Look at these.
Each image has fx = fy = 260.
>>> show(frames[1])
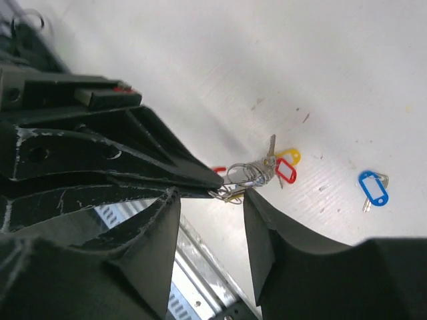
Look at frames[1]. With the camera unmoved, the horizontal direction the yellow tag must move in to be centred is left.
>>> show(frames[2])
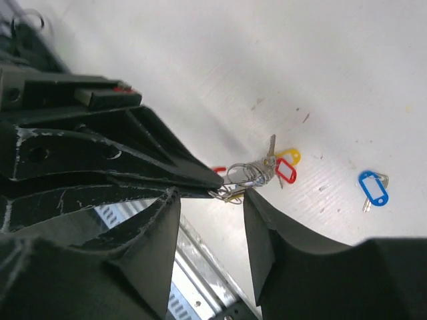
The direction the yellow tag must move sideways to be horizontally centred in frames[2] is left.
